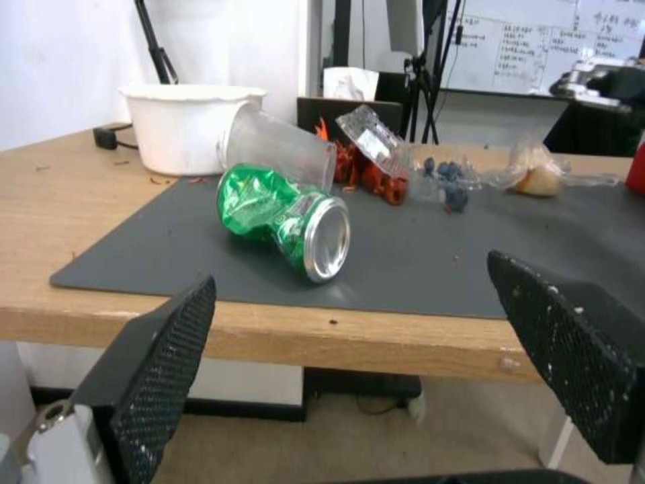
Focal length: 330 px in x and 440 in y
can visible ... Yes.
